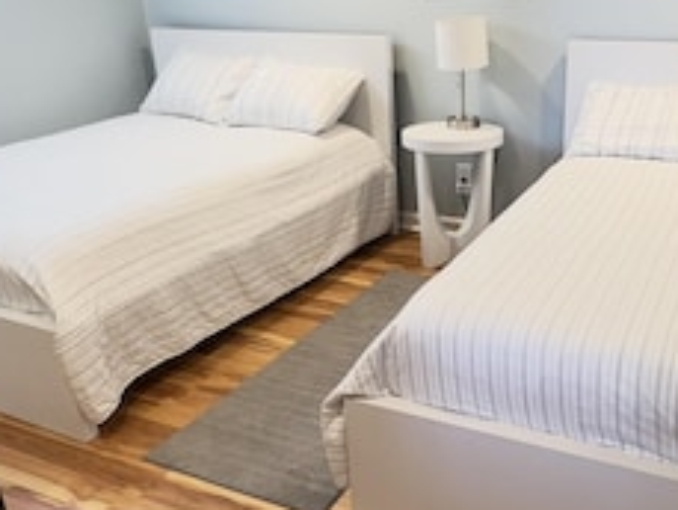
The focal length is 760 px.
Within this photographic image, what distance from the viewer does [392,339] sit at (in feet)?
5.66

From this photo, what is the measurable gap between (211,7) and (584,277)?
2953 millimetres

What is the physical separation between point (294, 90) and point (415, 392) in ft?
7.03

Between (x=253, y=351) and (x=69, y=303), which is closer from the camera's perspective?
(x=69, y=303)

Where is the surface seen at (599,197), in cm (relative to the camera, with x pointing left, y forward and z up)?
(-85, 234, 18)

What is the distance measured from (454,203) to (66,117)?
2025 mm

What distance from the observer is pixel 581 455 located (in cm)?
152

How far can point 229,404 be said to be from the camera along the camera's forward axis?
2.51 m

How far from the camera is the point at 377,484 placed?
1.85m

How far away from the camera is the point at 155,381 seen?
2707 mm

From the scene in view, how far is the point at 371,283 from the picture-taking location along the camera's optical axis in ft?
10.9

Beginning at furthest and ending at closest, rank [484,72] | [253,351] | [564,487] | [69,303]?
[484,72], [253,351], [69,303], [564,487]

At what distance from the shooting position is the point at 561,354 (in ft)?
5.03

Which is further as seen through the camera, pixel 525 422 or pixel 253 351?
pixel 253 351

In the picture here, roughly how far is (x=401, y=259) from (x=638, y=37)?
1429 millimetres

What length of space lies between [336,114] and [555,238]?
5.59 feet

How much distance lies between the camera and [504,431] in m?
1.61

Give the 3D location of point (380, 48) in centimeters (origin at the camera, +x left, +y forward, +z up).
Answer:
(-22, 352, 96)

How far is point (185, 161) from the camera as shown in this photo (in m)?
3.11

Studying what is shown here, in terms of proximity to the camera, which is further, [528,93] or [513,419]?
[528,93]

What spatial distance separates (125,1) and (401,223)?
1.92 meters

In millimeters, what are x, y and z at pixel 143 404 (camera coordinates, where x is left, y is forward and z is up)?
(614, 2578, -489)

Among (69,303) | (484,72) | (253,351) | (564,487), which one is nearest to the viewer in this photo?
(564,487)
